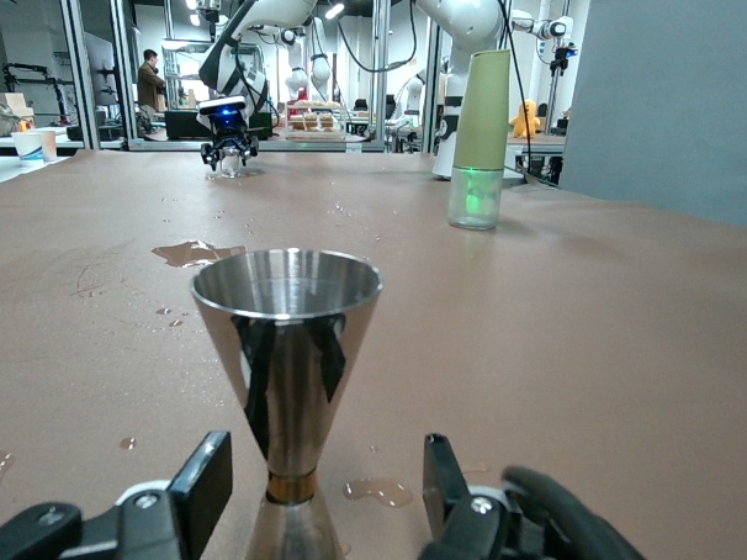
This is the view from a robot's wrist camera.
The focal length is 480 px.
Check the distance from my fingertips to the jigger. Use a full sentence.
=> The straight-line distance between the gripper tips and the jigger is 3.1 inches.
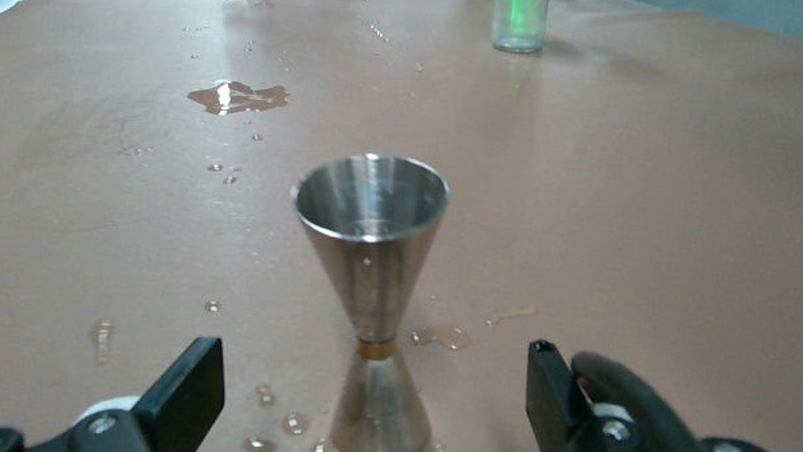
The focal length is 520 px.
Check the distance from my fingertips to the jigger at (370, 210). Use a full sentence.
=> The straight-line distance between the gripper tips and the jigger is 2.0 inches.
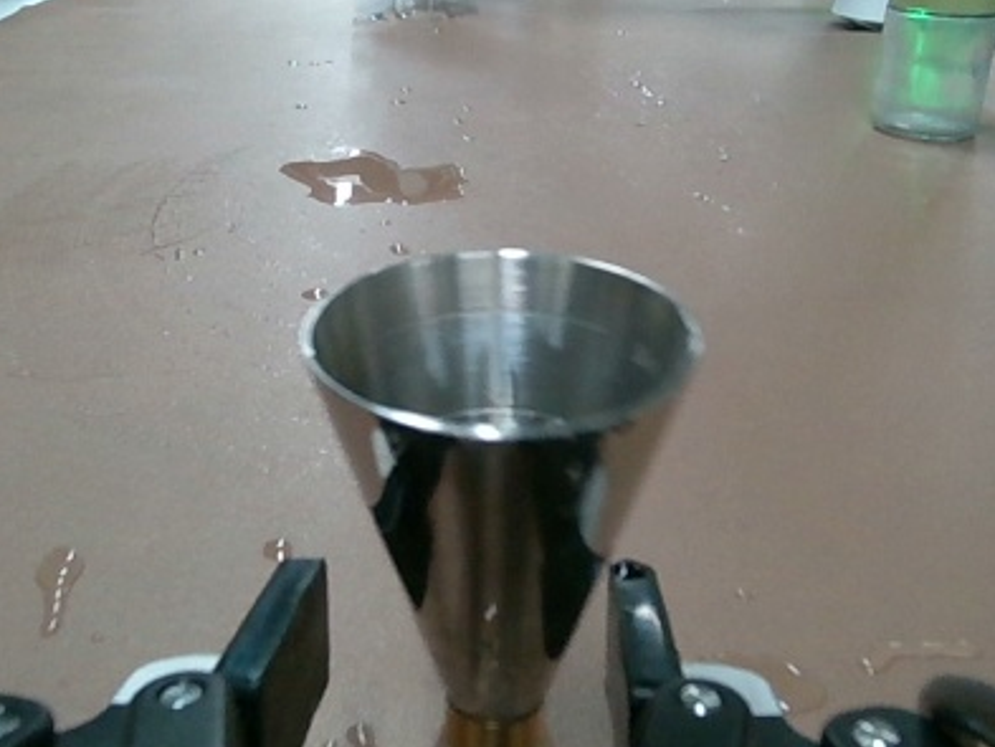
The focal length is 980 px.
Check the distance from my fingertips to the jigger. Use a full sentence.
=> The straight-line distance between the gripper tips and the jigger is 2.0 inches.
